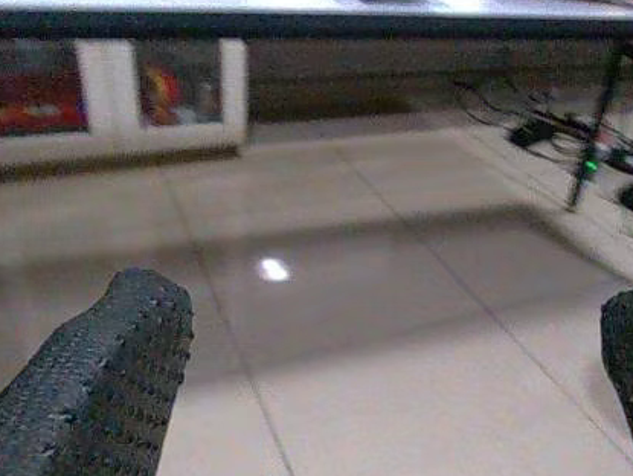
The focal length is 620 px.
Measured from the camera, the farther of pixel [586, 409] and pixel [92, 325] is pixel [586, 409].
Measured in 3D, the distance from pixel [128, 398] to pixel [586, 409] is 117.6cm.
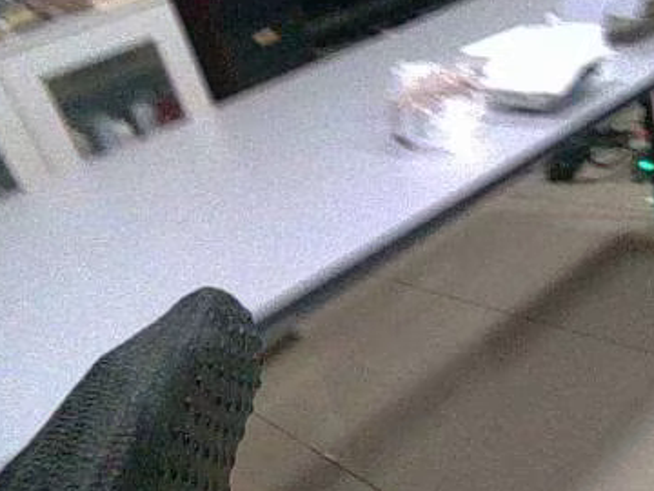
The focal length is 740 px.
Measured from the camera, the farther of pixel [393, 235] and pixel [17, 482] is pixel [393, 235].
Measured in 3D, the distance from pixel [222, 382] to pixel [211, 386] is 0.4cm.
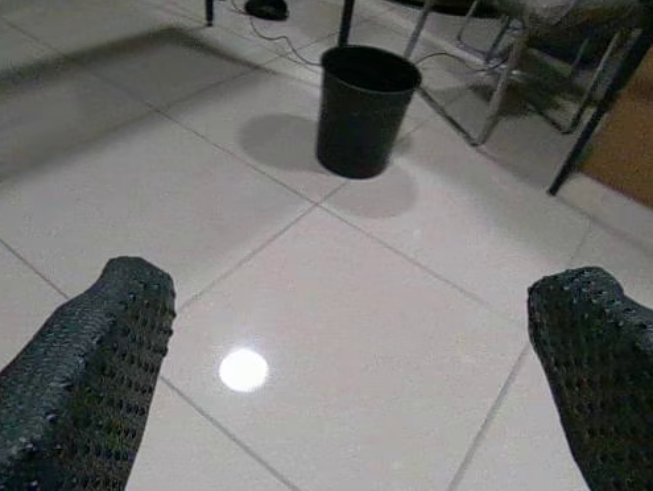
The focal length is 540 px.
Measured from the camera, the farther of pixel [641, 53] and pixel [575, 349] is pixel [641, 53].
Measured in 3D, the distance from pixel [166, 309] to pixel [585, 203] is 149.4cm.
